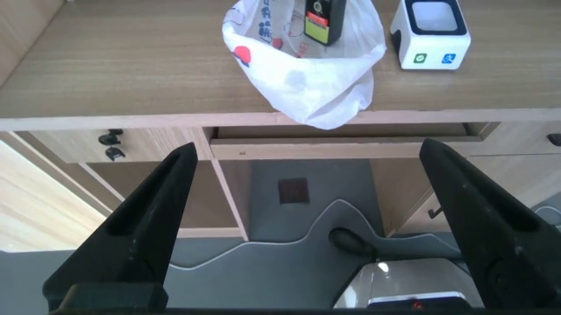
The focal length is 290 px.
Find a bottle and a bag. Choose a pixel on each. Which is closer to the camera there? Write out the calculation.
Bottle: at (316, 31), depth ≈ 50.1 cm
Bag: at (312, 78), depth ≈ 37.1 cm
Compare the depths: 37.1 < 50.1
Closer: bag
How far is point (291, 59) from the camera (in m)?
0.36
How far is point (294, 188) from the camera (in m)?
1.15
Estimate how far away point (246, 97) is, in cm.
44.5
